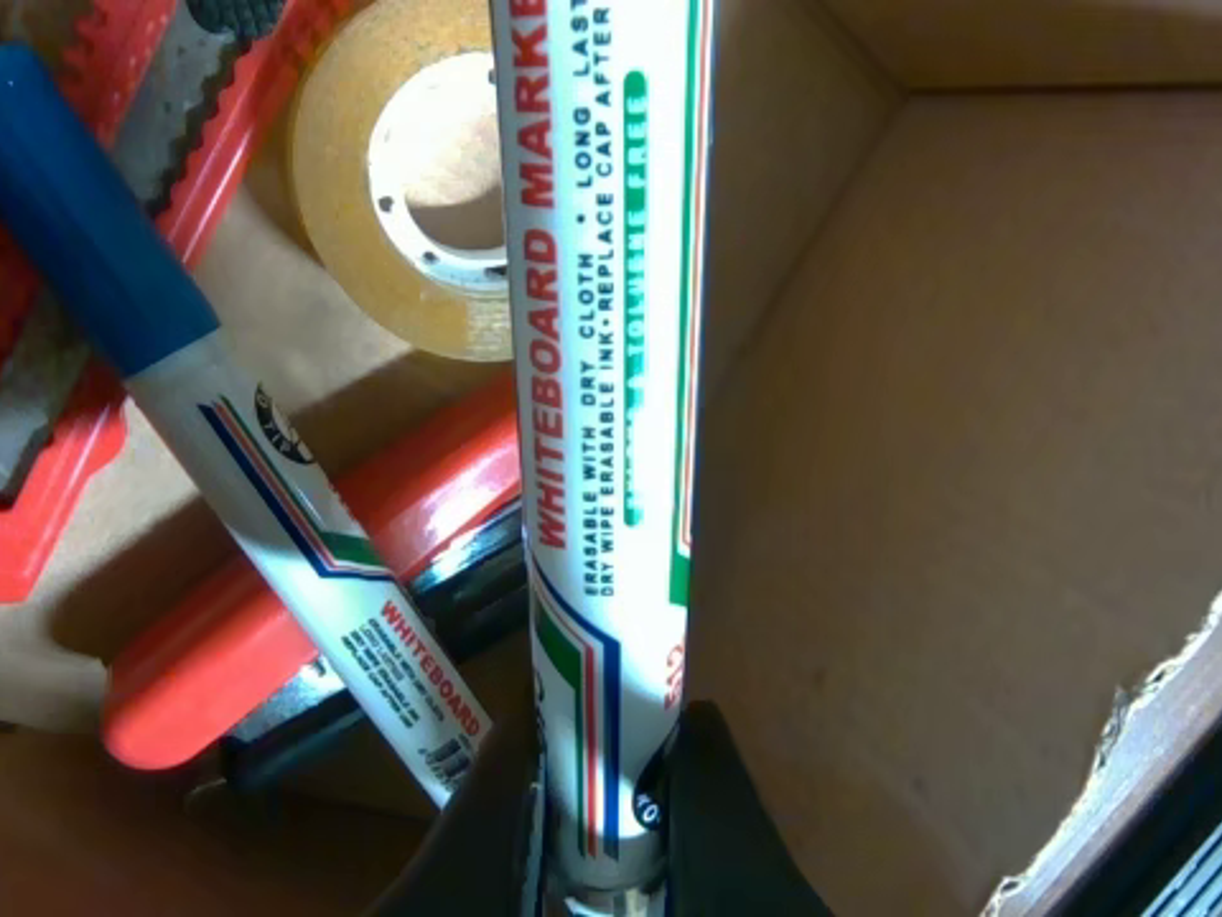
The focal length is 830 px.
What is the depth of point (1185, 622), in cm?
9.0
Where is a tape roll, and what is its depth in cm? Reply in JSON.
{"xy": [406, 67], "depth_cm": 11.2}
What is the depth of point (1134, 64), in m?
0.114
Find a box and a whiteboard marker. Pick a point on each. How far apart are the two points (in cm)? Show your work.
Box: pixel (1050, 411), depth ≈ 11.1 cm
Whiteboard marker: pixel (42, 174), depth ≈ 9.7 cm
Offset across the image ≈ 13.0 cm
Depth offset = 11.1 − 9.7 = 1.4 cm
Straight-line distance = √(offset across the image² + depth offset²) = √(13.0² + 1.4²) = 13.1 cm
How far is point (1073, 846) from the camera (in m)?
0.311
